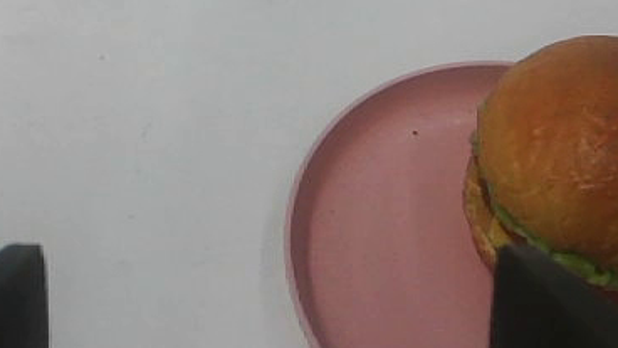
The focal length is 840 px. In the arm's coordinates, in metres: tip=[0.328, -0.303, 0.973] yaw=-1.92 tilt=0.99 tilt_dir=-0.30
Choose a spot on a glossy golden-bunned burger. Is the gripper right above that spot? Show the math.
Glossy golden-bunned burger: pixel (610, 175)
Going straight down, the gripper lands: below the picture
Error right in the picture ≈ 0.107 m
Error up in the picture ≈ 0.093 m
Picture right, in the arm's axes = (cos(yaw), sin(yaw)) = (cos(-1.92), sin(-1.92)) = (-0.342, -0.940)
Picture up, in the arm's axes = (-sin(yaw), cos(yaw)) = (0.940, -0.342)
Move = error right × picture right + error up × picture up = 0.107 × (-0.342, -0.940) + 0.093 × (0.940, -0.342) = (0.051, -0.132) m
Target = tip + move = (0.328, -0.303) + (0.051, -0.132) = (0.379, -0.435) m
Distance to move = √(0.051² + (-0.132)²) = 0.142 m
Lined up (within 0.02 m)? 0.142 ≥ 0.02, so no
